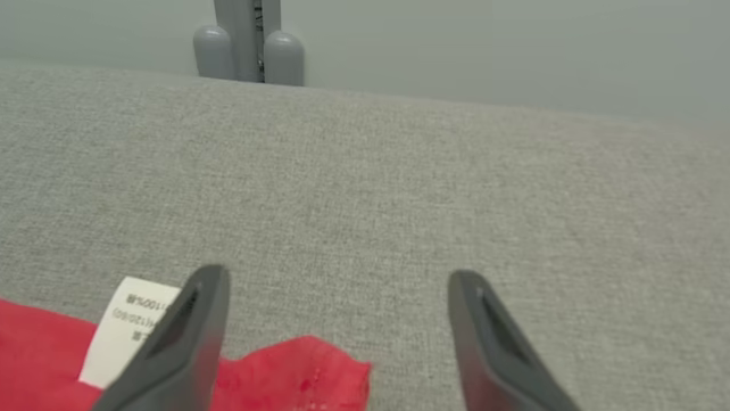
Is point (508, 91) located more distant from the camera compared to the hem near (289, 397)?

Yes.

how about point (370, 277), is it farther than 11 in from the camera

No.

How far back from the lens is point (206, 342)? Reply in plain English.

Point (206, 342) is at a depth of 85 mm.

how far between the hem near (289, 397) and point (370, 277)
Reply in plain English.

A straight line from the hem near (289, 397) to point (370, 277) would be 61 mm long.

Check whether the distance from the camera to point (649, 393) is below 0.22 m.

Yes.

